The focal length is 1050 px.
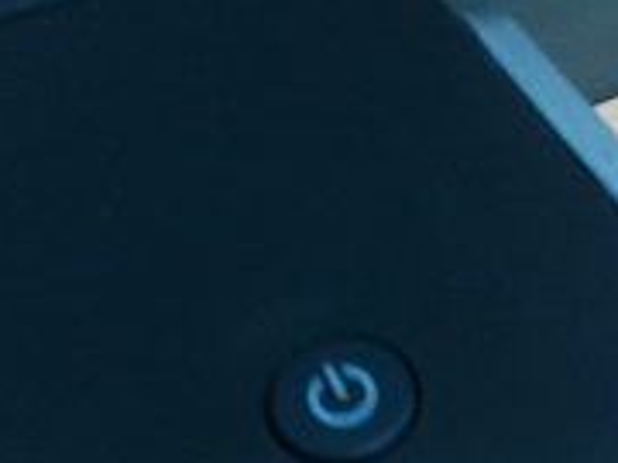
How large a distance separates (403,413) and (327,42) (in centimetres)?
4.8

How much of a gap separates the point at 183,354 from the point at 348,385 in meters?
0.015

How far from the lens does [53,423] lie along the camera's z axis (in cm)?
8.6

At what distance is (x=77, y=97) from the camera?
0.114m

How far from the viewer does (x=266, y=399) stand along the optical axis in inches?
3.35

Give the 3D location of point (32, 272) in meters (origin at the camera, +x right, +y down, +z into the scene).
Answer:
(-0.025, 0.004, 0.097)

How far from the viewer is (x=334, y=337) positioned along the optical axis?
0.088 metres

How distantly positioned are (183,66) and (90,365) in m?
0.039

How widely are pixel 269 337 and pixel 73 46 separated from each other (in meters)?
0.048

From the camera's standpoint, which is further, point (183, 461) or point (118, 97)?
point (118, 97)

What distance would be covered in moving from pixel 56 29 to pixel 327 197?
4.3 cm

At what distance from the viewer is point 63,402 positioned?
0.087 m

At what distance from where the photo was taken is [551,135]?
0.333ft

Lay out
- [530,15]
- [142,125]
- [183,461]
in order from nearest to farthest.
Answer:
[183,461] → [142,125] → [530,15]

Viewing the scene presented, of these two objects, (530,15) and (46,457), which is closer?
(46,457)

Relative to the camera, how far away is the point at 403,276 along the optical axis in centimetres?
9.2

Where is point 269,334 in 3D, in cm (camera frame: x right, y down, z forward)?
(-0.3, 0.9, 8.9)

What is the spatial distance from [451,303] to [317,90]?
31 mm

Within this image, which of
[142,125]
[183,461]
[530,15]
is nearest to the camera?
[183,461]

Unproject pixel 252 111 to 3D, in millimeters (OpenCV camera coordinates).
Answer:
(-6, -12, 109)

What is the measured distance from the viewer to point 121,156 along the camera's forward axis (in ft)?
0.350

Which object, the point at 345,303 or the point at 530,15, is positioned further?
the point at 530,15

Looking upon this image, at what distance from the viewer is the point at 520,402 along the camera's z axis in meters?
0.082
